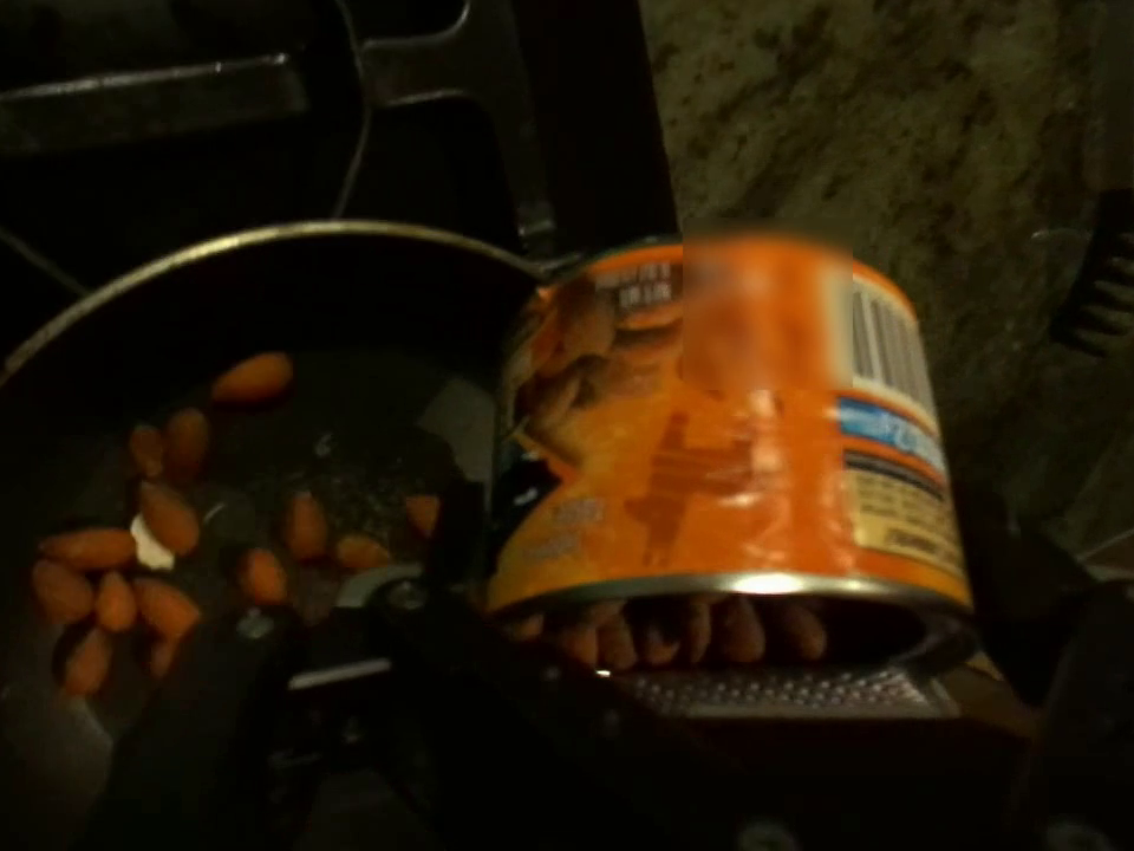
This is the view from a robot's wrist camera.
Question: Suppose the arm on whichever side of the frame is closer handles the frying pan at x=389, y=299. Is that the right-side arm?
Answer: no

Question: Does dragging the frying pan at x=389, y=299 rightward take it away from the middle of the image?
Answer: no

